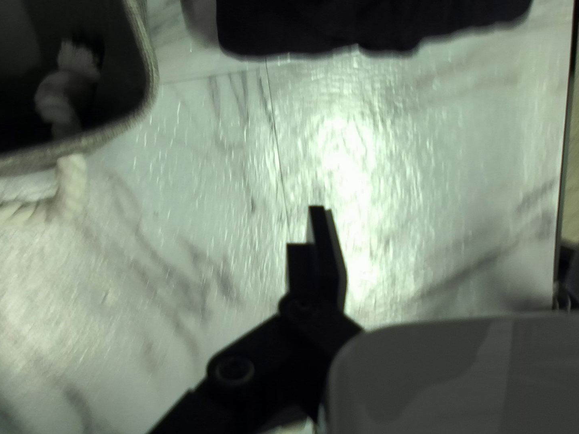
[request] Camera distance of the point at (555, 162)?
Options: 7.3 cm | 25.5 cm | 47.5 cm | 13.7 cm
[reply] 47.5 cm
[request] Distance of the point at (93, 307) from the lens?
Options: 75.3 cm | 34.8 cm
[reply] 34.8 cm
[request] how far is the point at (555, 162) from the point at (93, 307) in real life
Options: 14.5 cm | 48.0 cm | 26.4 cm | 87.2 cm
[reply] 48.0 cm
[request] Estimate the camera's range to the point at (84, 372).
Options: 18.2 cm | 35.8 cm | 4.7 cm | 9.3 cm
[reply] 35.8 cm
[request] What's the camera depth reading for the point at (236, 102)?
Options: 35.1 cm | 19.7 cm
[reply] 35.1 cm
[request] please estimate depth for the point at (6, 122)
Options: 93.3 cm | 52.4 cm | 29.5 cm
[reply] 29.5 cm
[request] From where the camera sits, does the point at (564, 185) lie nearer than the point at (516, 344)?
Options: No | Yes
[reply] No
